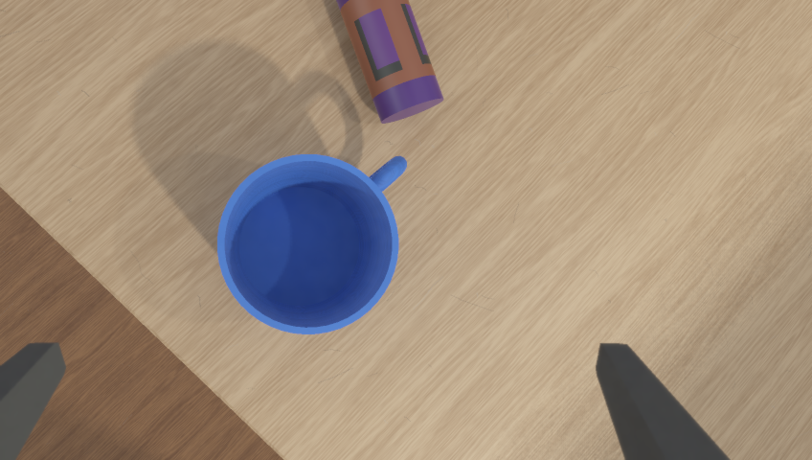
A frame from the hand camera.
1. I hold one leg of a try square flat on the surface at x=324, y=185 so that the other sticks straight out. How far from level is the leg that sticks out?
approximately 8°
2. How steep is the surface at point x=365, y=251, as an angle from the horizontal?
approximately 81°
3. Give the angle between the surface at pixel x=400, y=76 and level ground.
approximately 16°
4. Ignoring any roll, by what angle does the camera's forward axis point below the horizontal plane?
approximately 76°
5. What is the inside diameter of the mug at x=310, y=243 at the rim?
approximately 8.6 centimeters
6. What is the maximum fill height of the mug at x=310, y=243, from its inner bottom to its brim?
approximately 7.0 centimeters
